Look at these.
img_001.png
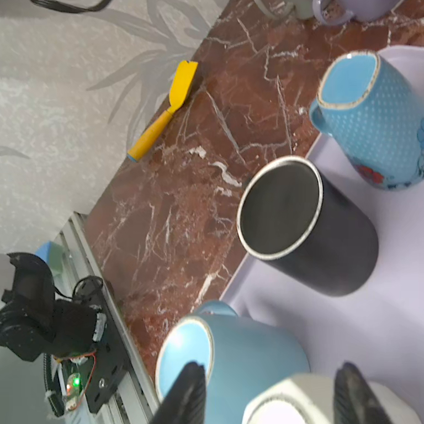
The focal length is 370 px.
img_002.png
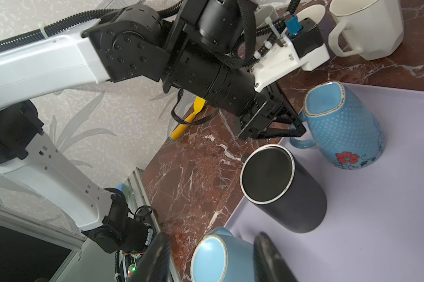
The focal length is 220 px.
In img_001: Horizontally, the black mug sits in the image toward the right.
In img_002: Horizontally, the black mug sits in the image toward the right.
